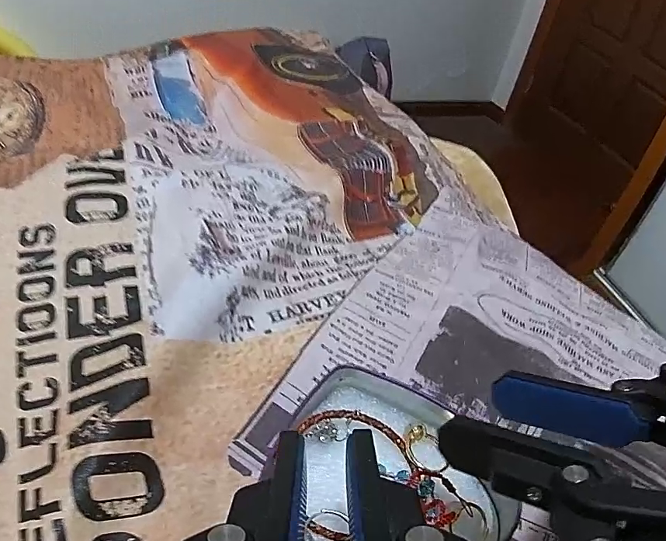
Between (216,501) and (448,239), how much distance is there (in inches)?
9.39

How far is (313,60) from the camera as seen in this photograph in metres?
0.640

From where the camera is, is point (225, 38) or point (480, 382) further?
point (225, 38)

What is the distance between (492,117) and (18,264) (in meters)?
2.268

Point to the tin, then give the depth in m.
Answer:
[498,515], 0.154 m

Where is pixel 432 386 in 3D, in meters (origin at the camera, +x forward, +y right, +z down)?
(0.232, 0.050, 0.057)

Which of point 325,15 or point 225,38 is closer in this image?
point 225,38

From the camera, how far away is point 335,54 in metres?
0.675

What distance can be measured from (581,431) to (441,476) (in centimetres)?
6.2

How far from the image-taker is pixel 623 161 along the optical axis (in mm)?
1593

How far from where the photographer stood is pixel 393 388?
19.3 centimetres

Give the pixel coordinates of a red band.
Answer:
(324,536)

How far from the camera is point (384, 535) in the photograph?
0.258 ft

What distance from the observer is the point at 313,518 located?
0.160 metres

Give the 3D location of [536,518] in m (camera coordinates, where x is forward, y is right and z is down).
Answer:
(0.175, 0.091, 0.106)

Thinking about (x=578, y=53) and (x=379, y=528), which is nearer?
(x=379, y=528)

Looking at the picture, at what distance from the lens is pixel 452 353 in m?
0.248

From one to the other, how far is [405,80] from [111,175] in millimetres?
1710

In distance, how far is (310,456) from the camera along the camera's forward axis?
17.7 cm

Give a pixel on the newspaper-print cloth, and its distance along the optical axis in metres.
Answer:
(33, 290), 0.221 metres
